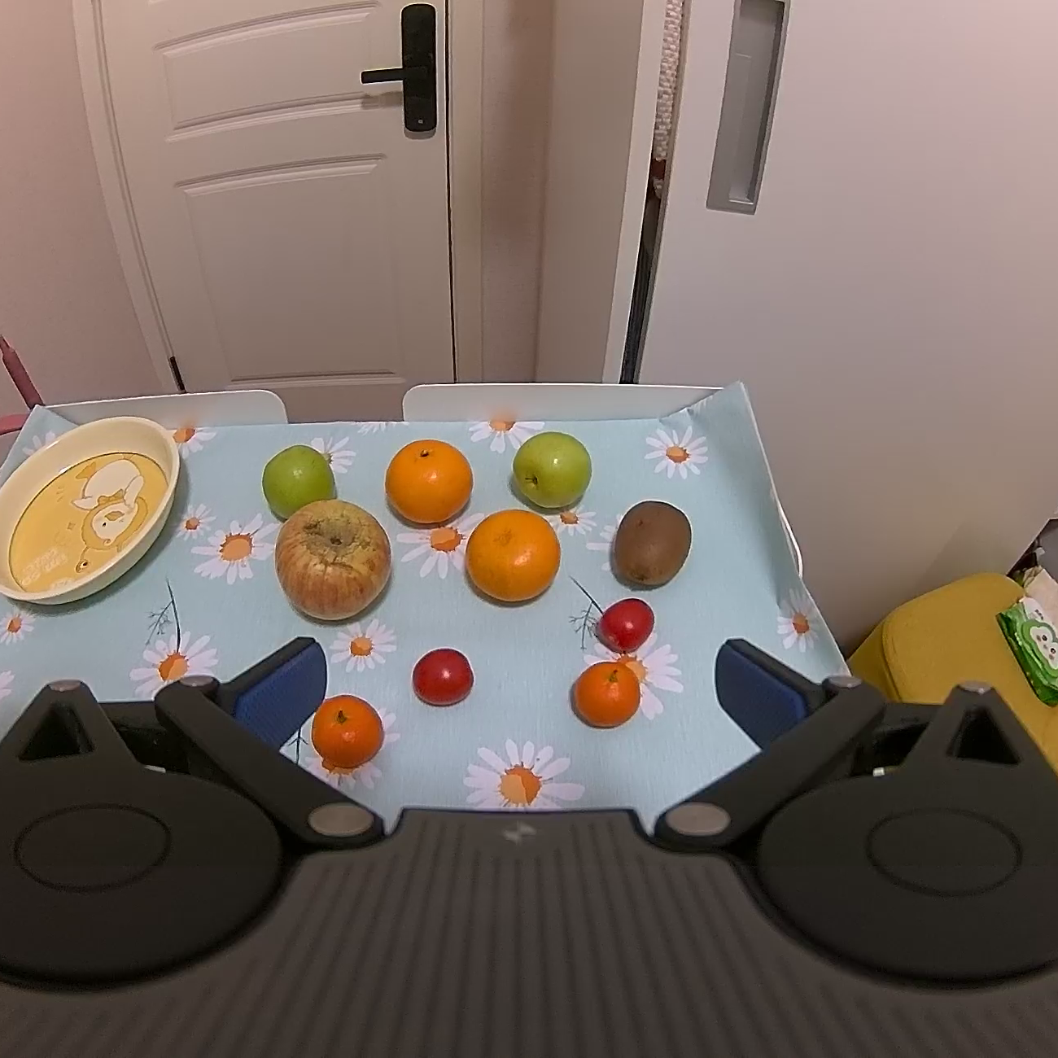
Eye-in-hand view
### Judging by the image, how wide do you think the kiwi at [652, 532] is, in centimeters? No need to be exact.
That'd be about 5 centimeters.

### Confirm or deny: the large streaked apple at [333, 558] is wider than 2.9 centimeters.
Yes.

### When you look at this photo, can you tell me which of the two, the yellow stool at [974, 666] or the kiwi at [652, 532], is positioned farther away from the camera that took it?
The yellow stool sits farther back.

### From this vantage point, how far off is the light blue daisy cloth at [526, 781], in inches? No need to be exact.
12 inches.

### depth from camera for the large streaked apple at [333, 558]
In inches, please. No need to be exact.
It's about 13 inches away.

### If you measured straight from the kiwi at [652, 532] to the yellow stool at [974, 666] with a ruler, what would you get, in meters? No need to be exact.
0.70 meters

